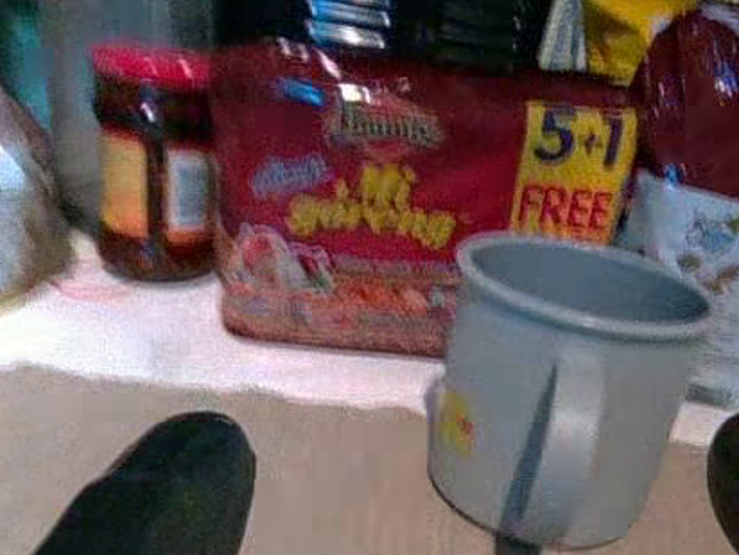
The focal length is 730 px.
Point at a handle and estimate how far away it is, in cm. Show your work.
Pixel: (560, 396)
Edge pixels: (543, 542), (582, 347)
Apparent size = √((582 − 543)² + (542 − 347)²) = 199 px
Physical size ≈ 5.4 cm
Depth = focal length × physical size ÷ apparent size = 730 × 5.4 ÷ 199 = 19.8 cm
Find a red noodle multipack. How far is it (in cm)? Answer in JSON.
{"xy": [408, 189], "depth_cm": 30.1}
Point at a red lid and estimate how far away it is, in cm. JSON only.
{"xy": [155, 65], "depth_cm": 32.8}
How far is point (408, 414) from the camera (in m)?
0.291
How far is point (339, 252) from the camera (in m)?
0.312
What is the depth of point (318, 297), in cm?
31.9
